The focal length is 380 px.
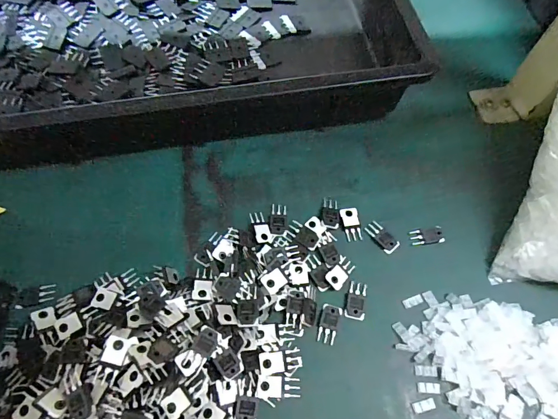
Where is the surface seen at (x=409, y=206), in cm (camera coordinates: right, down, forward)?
(12.4, -0.3, 35.9)

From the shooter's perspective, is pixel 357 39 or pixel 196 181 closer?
pixel 196 181

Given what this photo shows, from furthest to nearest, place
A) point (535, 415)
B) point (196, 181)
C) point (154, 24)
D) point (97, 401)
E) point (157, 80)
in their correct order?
point (154, 24) > point (157, 80) > point (196, 181) > point (535, 415) > point (97, 401)

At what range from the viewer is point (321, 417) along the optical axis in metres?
0.277

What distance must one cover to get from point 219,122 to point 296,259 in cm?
16.8

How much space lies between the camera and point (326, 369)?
29.0cm

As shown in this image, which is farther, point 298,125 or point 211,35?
point 211,35

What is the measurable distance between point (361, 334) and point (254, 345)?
86 millimetres

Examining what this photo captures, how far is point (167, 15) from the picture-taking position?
455 millimetres

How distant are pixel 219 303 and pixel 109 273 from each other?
0.344ft

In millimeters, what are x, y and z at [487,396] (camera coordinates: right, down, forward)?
(154, 139, 280)

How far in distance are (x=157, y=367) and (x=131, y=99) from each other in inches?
10.74

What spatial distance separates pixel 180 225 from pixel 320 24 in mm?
300

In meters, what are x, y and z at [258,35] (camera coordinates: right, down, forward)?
(-0.024, -0.205, 0.443)

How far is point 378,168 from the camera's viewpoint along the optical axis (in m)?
0.378

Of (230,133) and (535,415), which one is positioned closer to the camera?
(535,415)

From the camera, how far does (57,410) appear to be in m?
0.241

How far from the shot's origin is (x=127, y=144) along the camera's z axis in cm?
38.3

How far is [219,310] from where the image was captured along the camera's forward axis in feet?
0.918

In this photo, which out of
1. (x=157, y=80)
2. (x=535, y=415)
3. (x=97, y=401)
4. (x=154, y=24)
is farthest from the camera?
(x=154, y=24)

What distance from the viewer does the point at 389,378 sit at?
288 mm

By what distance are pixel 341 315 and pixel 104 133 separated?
29.2cm

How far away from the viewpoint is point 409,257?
33.3 cm
